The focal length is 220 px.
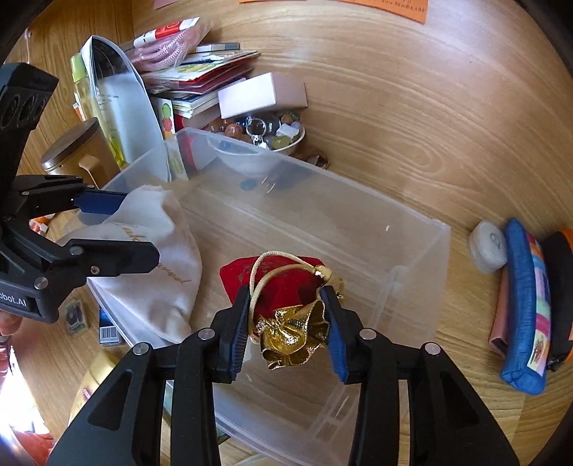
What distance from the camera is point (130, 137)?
238 mm

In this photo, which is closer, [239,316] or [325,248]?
[239,316]

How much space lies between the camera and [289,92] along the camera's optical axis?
19.1 centimetres

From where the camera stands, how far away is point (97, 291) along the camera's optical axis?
91 millimetres

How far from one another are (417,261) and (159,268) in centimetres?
19.0

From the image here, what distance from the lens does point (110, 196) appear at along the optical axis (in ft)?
0.436

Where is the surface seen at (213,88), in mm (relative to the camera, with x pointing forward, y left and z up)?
(184, 73, 156)

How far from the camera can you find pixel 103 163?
0.178 m

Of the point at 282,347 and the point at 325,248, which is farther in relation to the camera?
the point at 325,248

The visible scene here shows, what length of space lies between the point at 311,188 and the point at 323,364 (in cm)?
13.4

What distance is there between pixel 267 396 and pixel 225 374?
9.2 cm

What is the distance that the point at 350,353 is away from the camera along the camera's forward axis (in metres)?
0.070

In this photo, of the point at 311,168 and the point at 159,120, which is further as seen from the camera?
the point at 159,120

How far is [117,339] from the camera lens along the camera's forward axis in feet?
0.439

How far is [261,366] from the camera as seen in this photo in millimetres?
141

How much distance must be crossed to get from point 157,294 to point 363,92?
26.3 centimetres

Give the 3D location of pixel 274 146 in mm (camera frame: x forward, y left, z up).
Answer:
(208, 8, 92)

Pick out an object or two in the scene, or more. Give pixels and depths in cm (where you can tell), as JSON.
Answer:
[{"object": "bin", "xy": [423, 258], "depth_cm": 14.3}, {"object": "red velvet pouch", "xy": [275, 276], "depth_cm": 11.3}, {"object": "blue fabric case", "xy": [519, 308]}, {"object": "white round puck", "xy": [487, 251]}]
